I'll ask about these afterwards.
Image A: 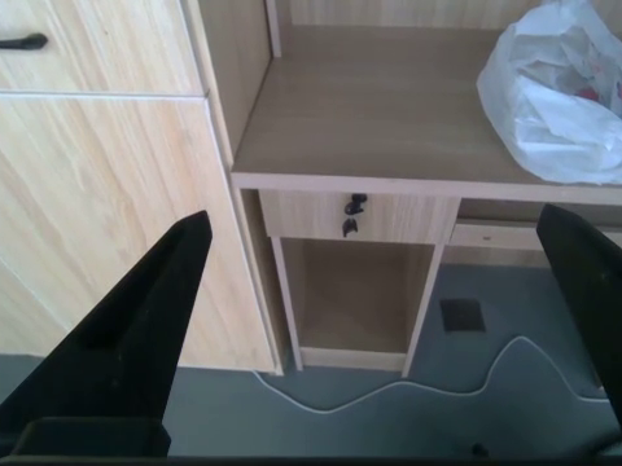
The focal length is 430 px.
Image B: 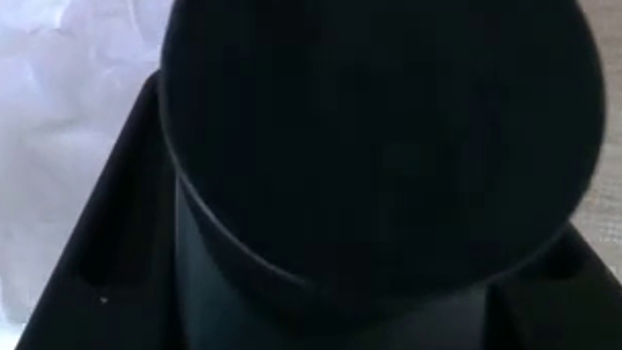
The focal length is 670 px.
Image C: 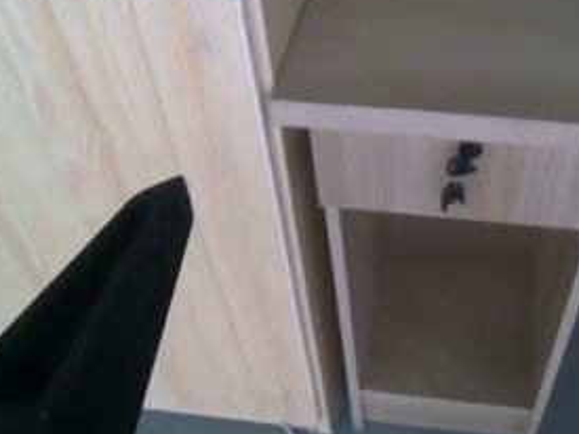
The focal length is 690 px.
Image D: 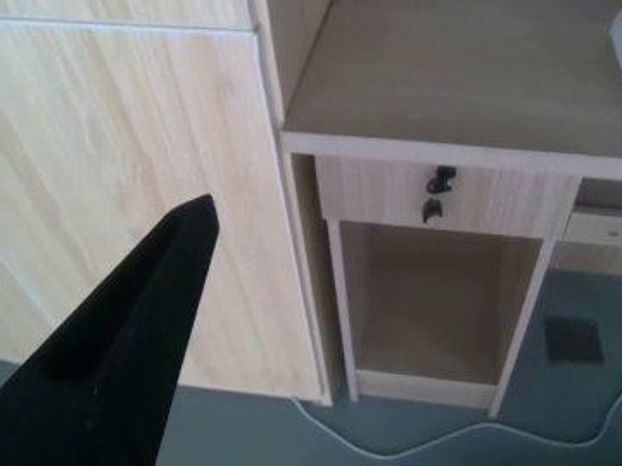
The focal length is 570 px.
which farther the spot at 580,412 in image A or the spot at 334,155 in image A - The spot at 580,412 in image A
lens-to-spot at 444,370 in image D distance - 100.3 cm
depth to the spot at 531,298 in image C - 105.4 cm
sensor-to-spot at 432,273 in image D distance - 112.8 cm
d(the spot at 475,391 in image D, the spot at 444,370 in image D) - 6.8 cm
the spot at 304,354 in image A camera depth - 103.7 cm
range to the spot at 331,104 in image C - 58.6 cm
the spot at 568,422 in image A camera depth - 98.2 cm
